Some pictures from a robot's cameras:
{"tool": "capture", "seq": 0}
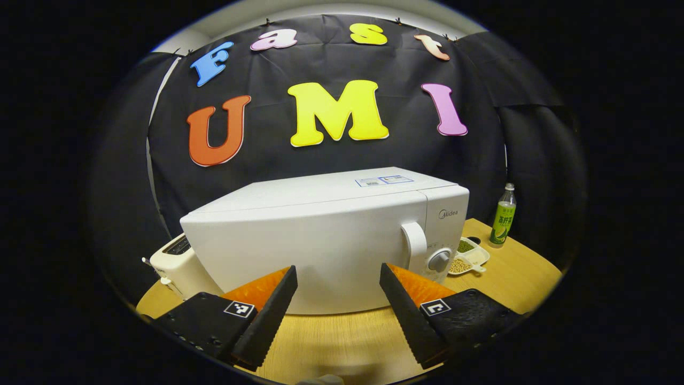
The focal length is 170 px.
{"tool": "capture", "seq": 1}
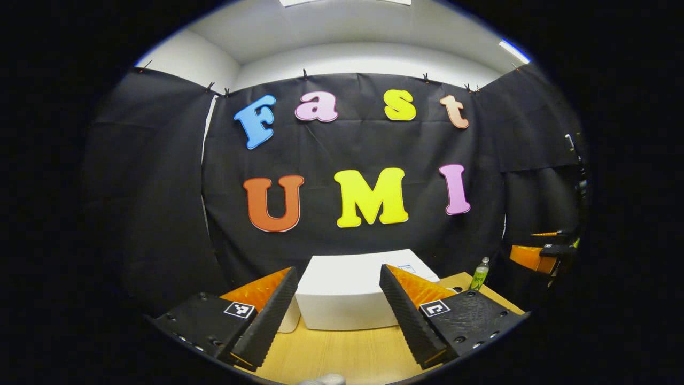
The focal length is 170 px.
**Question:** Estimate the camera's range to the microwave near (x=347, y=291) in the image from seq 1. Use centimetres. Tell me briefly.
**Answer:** 36.2 cm or so.

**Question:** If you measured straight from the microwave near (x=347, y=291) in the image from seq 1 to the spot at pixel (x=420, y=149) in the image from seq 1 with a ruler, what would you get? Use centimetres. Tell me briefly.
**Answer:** That's roughly 77.9 cm.

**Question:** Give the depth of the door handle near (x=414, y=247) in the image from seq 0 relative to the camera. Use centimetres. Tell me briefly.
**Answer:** Roughly 15.6 cm from the viewpoint.

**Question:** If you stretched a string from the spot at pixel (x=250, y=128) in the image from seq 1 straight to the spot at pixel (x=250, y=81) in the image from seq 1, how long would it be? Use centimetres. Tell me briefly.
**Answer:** Around 46.4 cm, point to point.

